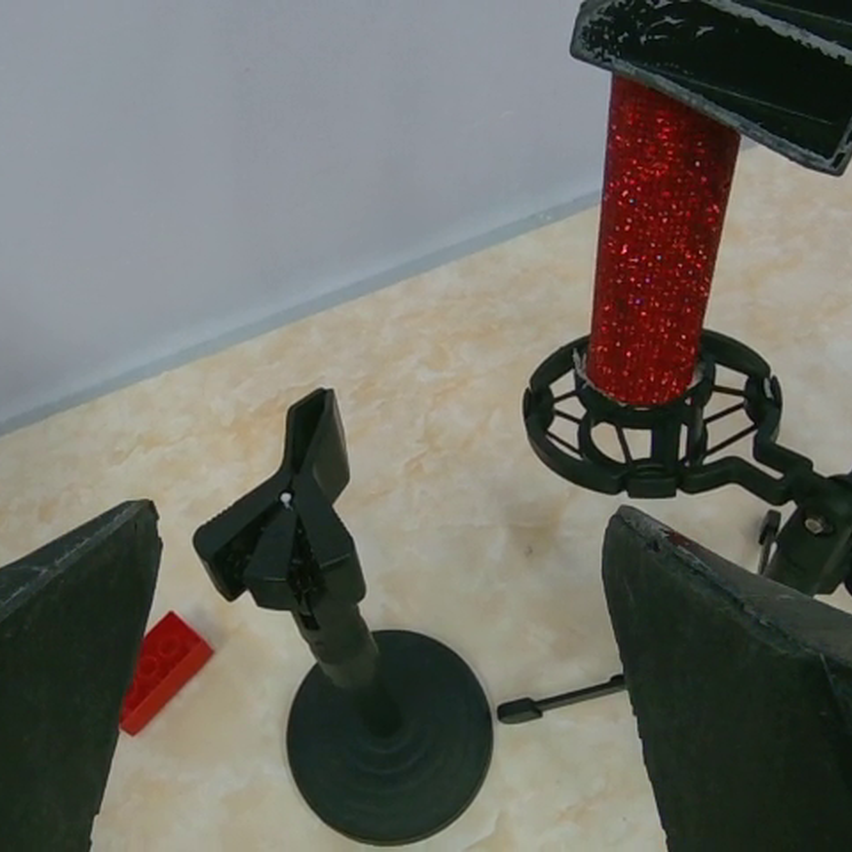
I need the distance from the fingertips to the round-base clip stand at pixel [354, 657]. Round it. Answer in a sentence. Measured at the fingertips, my distance to the round-base clip stand at pixel [354, 657] is 17 centimeters.
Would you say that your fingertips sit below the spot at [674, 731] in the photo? No.
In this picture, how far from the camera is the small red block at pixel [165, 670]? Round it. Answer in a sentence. From the viewpoint of this photo, the small red block at pixel [165, 670] is 44 centimeters away.
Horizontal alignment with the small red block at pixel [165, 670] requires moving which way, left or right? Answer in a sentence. In this image, the small red block at pixel [165, 670] sits on the gripper's left.
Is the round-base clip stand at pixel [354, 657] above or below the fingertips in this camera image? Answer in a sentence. The round-base clip stand at pixel [354, 657] appears below the fingertips in the camera image.
